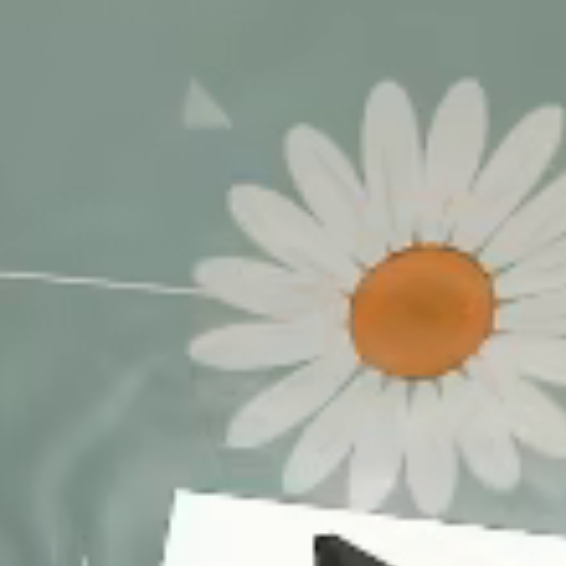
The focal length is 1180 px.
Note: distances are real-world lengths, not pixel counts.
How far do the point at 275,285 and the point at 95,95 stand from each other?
0.068 meters

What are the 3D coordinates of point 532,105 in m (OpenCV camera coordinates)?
(0.060, -0.043, 0.305)

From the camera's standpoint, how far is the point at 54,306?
303mm

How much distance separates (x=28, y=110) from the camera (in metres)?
0.285

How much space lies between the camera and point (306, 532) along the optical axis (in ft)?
1.108

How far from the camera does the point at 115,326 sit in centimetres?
30.7

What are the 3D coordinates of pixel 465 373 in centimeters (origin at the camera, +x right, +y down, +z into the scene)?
(4.8, 2.4, 32.7)

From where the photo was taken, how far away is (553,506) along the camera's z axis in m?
0.345

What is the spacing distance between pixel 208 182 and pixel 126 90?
0.031m

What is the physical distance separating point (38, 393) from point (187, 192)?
68 millimetres

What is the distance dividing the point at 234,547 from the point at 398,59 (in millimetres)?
142

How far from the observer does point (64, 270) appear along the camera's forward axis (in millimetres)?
300

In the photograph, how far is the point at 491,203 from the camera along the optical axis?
12.25 inches

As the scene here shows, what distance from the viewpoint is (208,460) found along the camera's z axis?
1.067 feet

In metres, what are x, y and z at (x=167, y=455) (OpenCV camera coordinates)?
(-0.032, 0.048, 0.323)

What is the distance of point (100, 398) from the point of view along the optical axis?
1.030ft

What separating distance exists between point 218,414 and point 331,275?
49 millimetres

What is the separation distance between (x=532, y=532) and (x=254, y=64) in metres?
0.158
